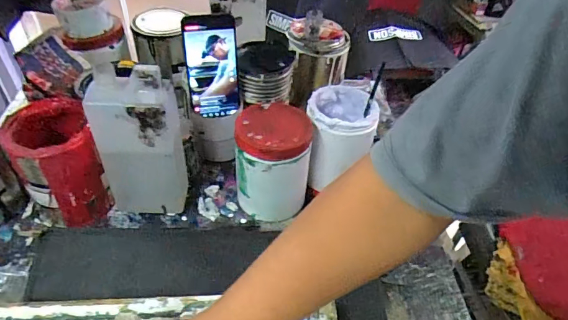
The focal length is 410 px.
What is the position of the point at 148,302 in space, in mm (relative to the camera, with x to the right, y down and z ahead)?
(-155, 163, 466)

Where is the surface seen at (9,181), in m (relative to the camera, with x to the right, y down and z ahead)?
(-0.394, 0.031, 0.582)

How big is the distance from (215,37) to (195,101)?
0.105 m

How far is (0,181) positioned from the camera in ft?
1.822

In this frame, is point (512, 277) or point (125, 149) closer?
point (125, 149)

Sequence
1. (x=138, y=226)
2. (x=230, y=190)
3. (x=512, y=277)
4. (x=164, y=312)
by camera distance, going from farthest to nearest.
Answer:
(x=512, y=277), (x=230, y=190), (x=138, y=226), (x=164, y=312)

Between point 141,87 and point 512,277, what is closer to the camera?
point 141,87

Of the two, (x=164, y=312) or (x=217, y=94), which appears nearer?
(x=164, y=312)

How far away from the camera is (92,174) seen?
522 millimetres

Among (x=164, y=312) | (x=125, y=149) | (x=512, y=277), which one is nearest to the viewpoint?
(x=164, y=312)

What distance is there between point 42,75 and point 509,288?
858 millimetres

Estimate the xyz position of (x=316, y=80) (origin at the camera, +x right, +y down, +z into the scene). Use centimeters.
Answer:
(6.4, -15.5, 79.9)

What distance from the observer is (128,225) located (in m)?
0.572

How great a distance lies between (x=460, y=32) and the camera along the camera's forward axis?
2071 millimetres

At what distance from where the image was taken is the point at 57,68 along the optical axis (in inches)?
23.40

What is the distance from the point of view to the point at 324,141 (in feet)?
1.831

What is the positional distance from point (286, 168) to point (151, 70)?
0.198m

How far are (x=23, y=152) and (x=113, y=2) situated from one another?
5.513ft

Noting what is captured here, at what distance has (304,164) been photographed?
0.529 meters

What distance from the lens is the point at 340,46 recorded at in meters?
0.723

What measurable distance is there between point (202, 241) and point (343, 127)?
0.839 ft

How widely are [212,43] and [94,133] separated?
0.210 m

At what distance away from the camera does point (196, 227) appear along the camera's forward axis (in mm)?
585
